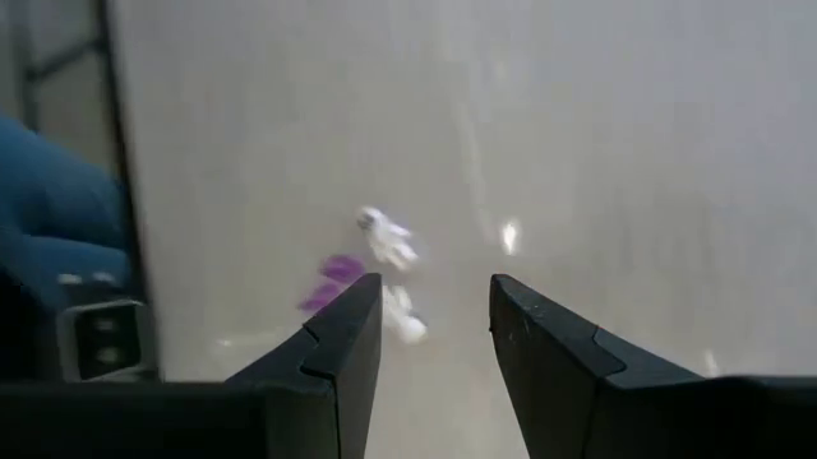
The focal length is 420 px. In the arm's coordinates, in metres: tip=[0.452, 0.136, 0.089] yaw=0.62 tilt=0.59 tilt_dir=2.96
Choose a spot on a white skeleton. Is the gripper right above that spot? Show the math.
White skeleton: pixel (387, 235)
Spot straight below the gripper: (509, 279)
Error right in the picture ≈ -0.056 m
Error up in the picture ≈ 0.020 m
Picture right, in the arm's axes = (cos(yaw), sin(yaw)) = (cos(0.62), sin(0.62)) = (0.814, 0.581)
Picture up, in the arm's axes = (-sin(yaw), cos(yaw)) = (-0.581, 0.814)
Move = error right × picture right + error up × picture up = -0.056 × (0.814, 0.581) + 0.020 × (-0.581, 0.814) = (-0.057, -0.016) m
Goal = tip + move = (0.452, 0.136) + (-0.057, -0.016) = (0.395, 0.120) m
Distance to move = √((-0.057)² + (-0.016)²) = 0.059 m
Lined up (within 0.02 m)? 0.059 ≥ 0.02, so no
